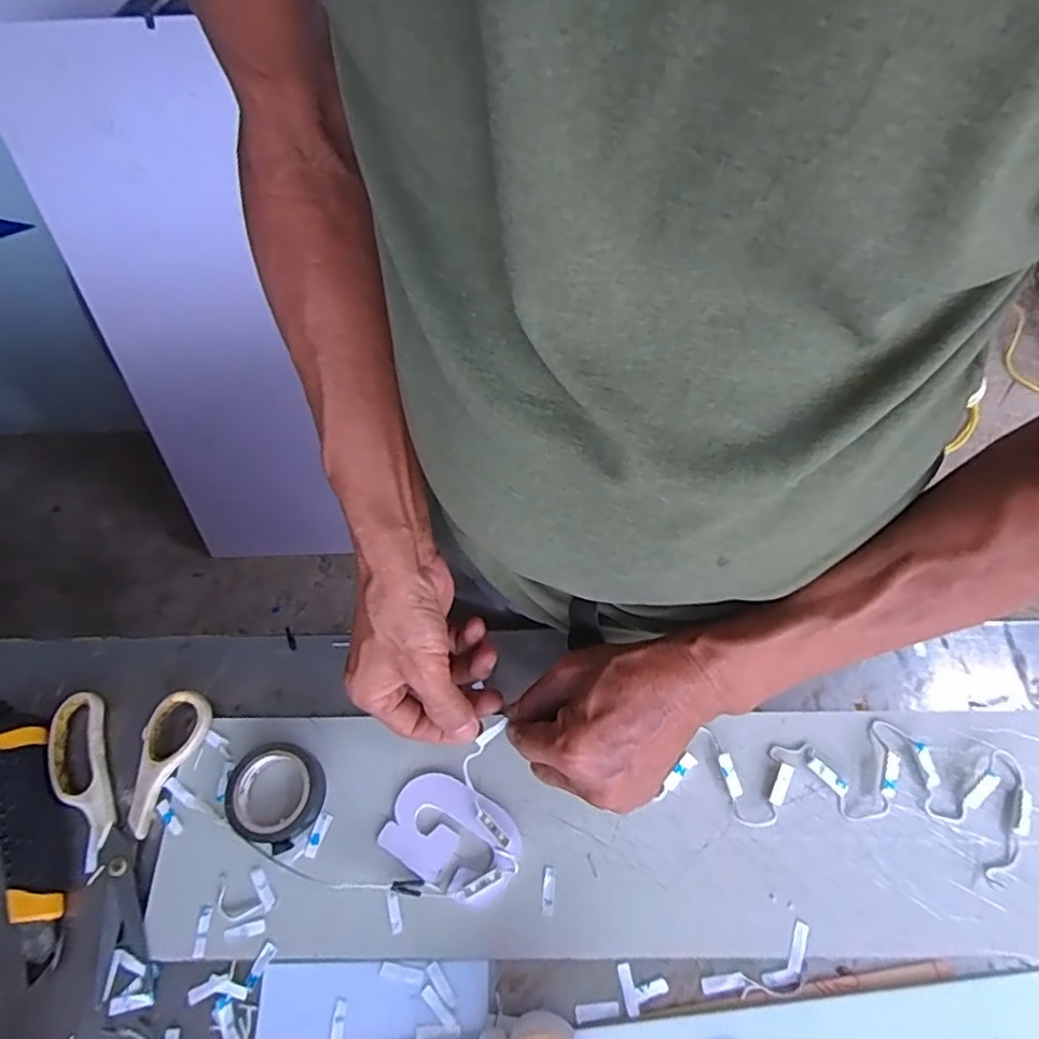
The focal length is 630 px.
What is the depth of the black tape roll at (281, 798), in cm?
40.9
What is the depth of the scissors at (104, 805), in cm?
40.5
